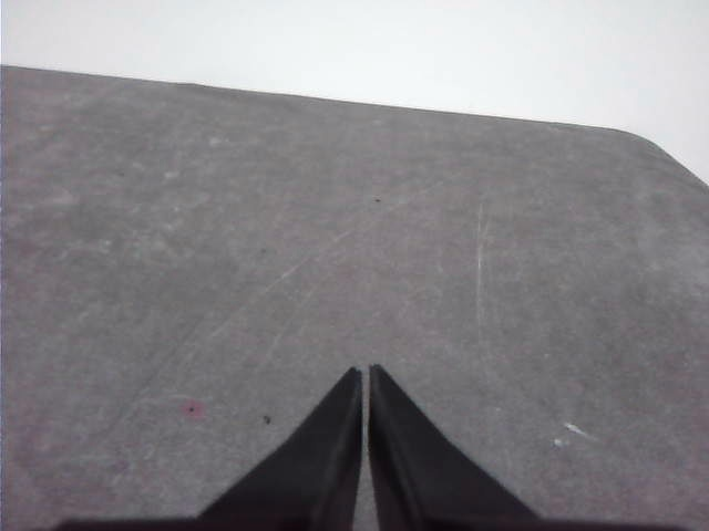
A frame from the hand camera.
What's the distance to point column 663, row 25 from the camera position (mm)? 611 mm.
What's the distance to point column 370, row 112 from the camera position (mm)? 653 mm.
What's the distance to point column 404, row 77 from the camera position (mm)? 655 mm.
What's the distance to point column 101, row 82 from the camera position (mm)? 637 mm.
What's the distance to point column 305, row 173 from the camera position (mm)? 482 mm.
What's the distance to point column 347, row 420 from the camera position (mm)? 95 mm.
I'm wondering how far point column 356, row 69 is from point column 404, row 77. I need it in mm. 64 mm.
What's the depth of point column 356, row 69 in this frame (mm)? 651 mm.
